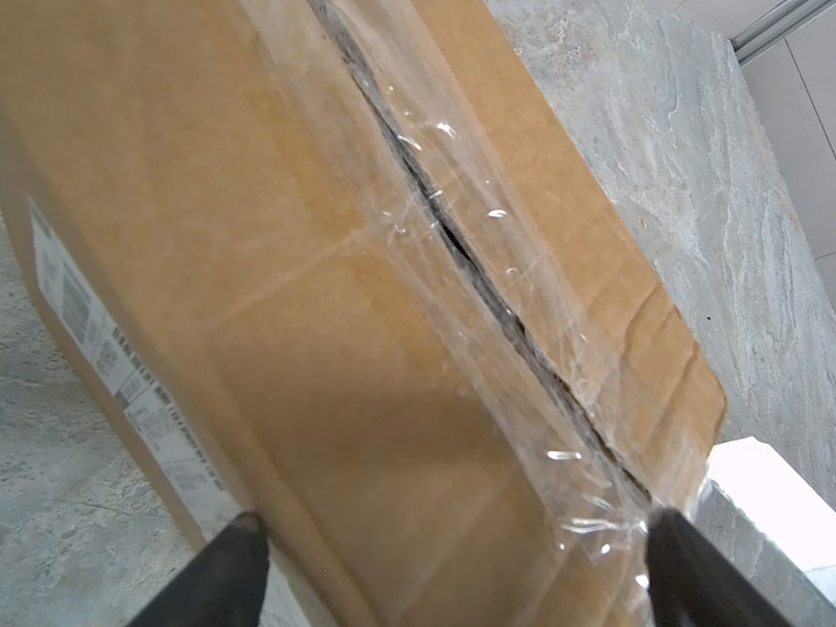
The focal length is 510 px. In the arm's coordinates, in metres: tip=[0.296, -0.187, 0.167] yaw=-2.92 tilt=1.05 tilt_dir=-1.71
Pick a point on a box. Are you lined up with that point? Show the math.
Box: at (296, 384)
Spot straight below the gripper: (438, 539)
Offset right in the picture ≈ -0.032 m
Offset up in the picture ≈ 0.024 m
Picture right, in the arm's axes = (cos(yaw), sin(yaw)) = (cos(-2.92), sin(-2.92)) = (-0.976, -0.220)
Picture up, in the arm's axes = (-sin(yaw), cos(yaw)) = (0.220, -0.976)
Move = offset right × picture right + offset up × picture up = -0.032 × (-0.976, -0.220) + 0.024 × (0.220, -0.976) = (0.037, -0.016) m
Goal = tip + move = (0.296, -0.187) + (0.037, -0.016) = (0.333, -0.203) m
Length of the move = √(0.037² + (-0.016)²) = 0.040 m
Lined up (within 0.02 m)? 0.040 ≥ 0.02, so no
